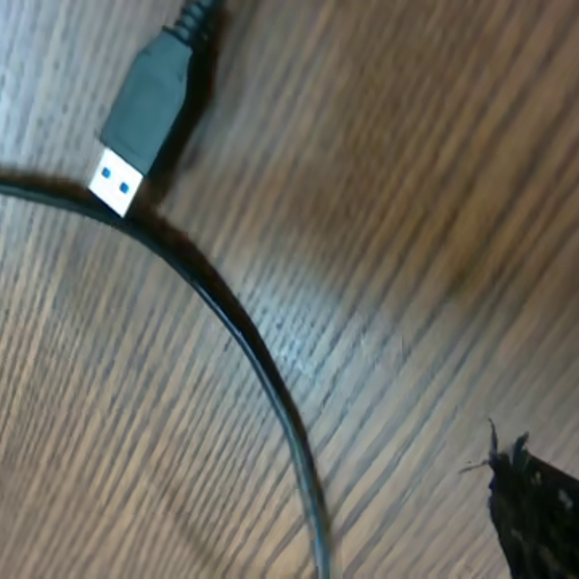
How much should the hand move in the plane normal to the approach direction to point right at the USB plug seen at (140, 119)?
left by 2.2cm / up by 5.5cm
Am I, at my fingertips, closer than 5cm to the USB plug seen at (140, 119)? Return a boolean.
false
